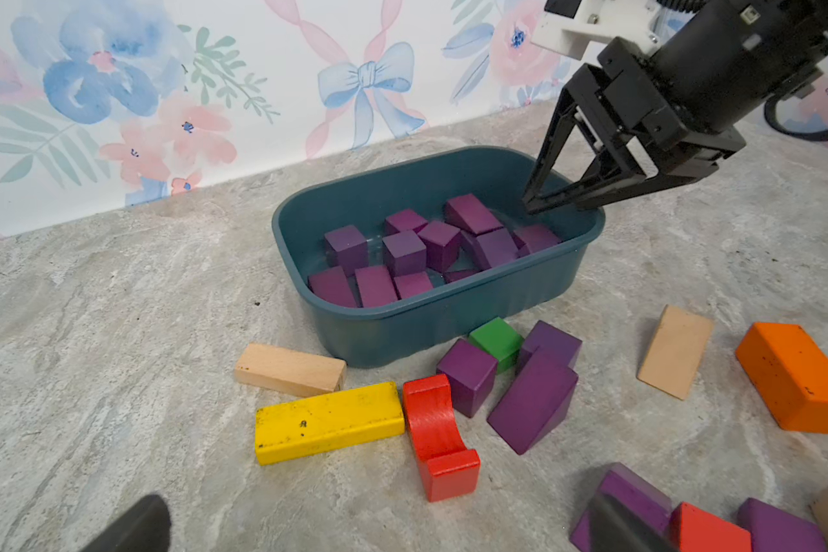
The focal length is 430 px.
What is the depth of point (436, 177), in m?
0.417
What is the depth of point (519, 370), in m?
0.295
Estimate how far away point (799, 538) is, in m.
0.206
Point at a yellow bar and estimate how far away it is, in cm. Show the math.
Location: (352, 416)
Edges: (255, 438), (401, 405)
Apparent span = √((401 - 255)² + (438 - 405)²) = 150 px
Real span ≈ 8.9 cm
Distance = focal length × real span / apparent span = 430 × 8.9 / 150 = 25.5 cm
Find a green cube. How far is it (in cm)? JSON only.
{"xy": [494, 336], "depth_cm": 30.8}
